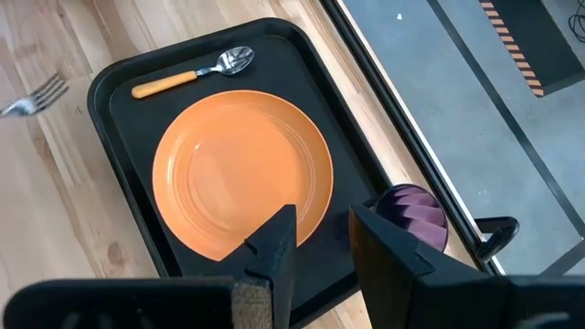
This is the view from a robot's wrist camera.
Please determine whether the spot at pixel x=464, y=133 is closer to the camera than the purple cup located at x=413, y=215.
nope
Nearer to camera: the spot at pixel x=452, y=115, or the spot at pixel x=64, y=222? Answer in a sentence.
Out of the spot at pixel x=452, y=115 and the spot at pixel x=64, y=222, closest to the camera is the spot at pixel x=64, y=222.
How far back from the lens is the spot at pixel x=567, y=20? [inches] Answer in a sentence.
In this image, the depth of the spot at pixel x=567, y=20 is roughly 79.2 inches.
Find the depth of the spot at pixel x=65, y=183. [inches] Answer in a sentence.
From the viewpoint of this photo, the spot at pixel x=65, y=183 is 15.6 inches away.
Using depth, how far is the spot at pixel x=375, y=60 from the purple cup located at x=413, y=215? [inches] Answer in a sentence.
The estimated distance from the purple cup located at x=413, y=215 to the spot at pixel x=375, y=60 is 12.7 inches.
